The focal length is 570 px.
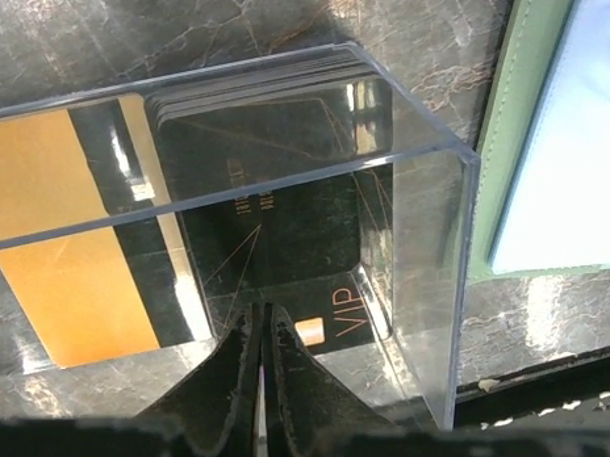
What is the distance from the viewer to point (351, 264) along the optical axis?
16.3cm

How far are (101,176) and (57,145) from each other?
1.5cm

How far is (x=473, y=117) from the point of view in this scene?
171 mm

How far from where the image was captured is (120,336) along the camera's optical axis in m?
0.18

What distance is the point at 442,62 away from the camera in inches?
6.24

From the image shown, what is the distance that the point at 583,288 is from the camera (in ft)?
0.74

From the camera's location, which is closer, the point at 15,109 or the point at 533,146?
the point at 15,109

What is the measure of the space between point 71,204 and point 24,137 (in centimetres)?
2.3

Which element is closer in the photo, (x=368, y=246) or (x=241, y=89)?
(x=241, y=89)

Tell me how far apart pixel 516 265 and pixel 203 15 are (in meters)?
0.13

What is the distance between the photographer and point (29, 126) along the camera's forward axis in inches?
5.52

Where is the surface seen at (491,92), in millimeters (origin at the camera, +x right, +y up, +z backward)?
(53, 39, -167)

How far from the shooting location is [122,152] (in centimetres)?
13.6

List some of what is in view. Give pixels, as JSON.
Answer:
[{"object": "clear plastic tray", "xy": [439, 261]}, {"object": "black VIP card", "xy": [281, 195]}]

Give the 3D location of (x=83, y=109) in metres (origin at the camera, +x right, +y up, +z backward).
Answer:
(-0.056, 0.030, -0.141)

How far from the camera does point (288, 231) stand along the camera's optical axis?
0.15 meters

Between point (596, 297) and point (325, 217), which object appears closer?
point (325, 217)
